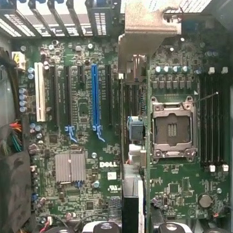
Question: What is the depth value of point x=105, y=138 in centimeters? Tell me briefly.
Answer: Estimated at 38.9 cm.

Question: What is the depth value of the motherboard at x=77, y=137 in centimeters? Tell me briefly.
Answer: Estimated at 38.8 cm.

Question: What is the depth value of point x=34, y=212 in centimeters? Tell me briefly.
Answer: Estimated at 38.9 cm.

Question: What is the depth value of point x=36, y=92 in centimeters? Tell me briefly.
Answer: Estimated at 37.4 cm.

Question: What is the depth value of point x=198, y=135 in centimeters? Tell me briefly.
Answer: Estimated at 39.0 cm.

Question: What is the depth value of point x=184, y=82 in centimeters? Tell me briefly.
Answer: Estimated at 38.9 cm.

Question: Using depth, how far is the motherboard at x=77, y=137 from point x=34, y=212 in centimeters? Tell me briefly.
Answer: Estimated: 13.5 cm.

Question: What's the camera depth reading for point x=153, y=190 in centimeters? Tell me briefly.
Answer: I'd say 39.2 cm.

